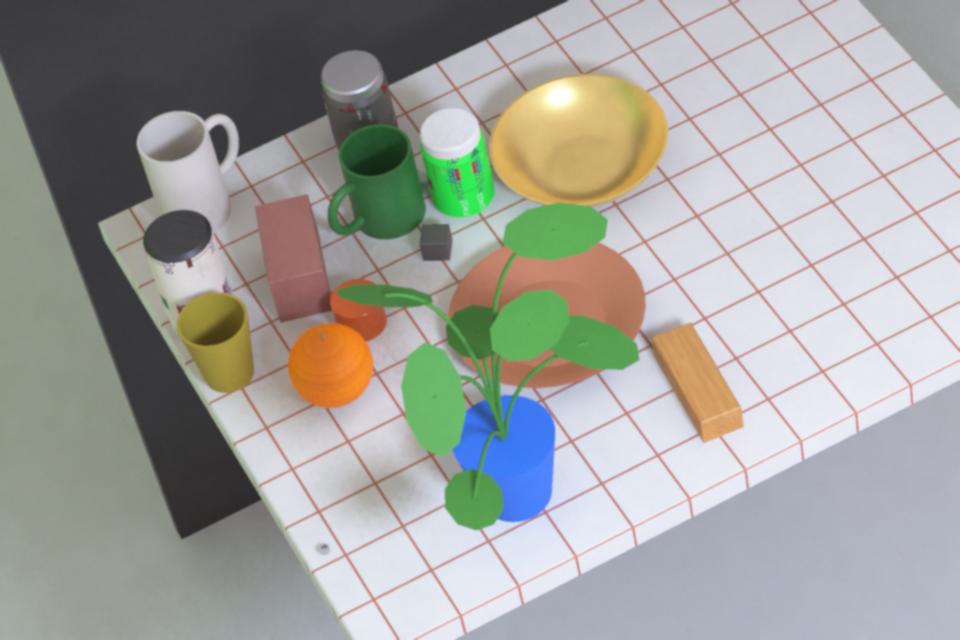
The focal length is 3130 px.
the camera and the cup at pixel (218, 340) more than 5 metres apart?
no

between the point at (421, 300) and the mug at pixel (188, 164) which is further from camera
the mug at pixel (188, 164)

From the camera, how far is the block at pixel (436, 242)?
2.99 metres

